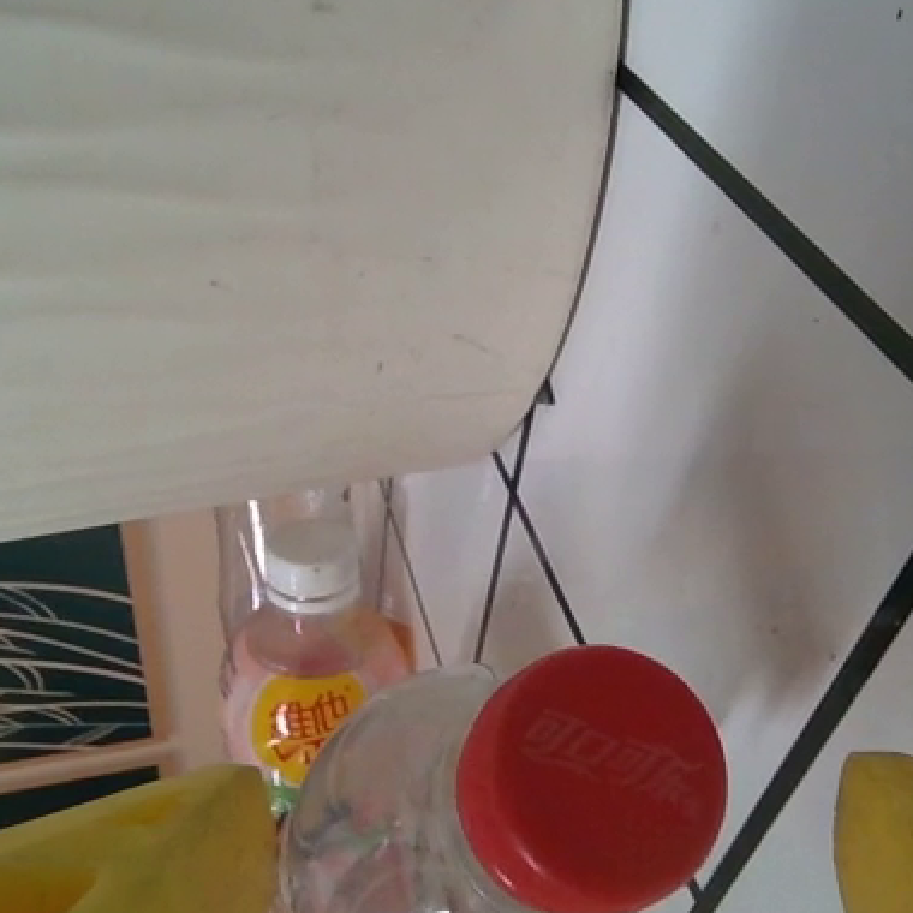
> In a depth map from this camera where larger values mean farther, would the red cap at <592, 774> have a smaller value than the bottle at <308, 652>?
Yes
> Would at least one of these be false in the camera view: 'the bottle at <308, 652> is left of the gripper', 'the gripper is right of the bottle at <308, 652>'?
No
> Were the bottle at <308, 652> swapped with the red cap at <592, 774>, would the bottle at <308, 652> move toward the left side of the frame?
No
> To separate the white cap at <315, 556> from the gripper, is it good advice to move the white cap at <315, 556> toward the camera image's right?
No
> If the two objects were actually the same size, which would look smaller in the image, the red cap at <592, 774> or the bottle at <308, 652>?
The bottle
